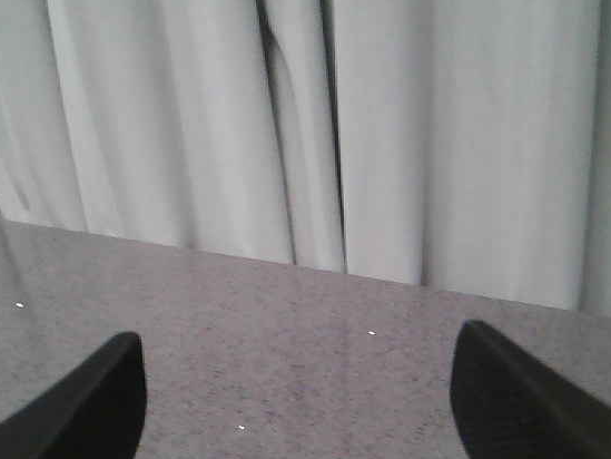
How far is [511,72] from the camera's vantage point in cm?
52.8

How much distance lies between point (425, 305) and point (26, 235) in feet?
2.13

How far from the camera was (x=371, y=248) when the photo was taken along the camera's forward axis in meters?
0.66

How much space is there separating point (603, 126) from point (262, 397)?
407mm

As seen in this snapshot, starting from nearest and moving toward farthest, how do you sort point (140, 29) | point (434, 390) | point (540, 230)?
1. point (434, 390)
2. point (540, 230)
3. point (140, 29)

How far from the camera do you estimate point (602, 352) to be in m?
0.52

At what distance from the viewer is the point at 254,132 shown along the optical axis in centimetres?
66.9

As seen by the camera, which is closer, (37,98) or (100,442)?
(100,442)

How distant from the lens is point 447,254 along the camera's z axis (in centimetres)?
64.7

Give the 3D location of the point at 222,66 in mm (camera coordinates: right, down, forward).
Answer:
(-100, -195, 649)

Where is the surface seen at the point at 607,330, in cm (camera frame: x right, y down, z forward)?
(29.9, 10.0, 55.0)

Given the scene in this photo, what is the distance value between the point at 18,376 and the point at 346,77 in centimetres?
45.9

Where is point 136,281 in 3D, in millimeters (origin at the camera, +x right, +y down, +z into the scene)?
(-222, 68, 716)

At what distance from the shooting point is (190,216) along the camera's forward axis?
0.80 metres

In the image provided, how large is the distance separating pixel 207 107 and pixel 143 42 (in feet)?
0.38

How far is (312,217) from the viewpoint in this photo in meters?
0.69

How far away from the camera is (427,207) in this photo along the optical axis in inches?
24.98

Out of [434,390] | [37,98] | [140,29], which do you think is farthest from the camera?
[37,98]

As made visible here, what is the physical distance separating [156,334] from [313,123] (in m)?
0.29

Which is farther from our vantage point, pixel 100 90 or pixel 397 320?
pixel 100 90

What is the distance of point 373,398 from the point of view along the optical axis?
0.49 metres

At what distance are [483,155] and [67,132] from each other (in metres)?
0.60

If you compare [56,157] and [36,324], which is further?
[56,157]
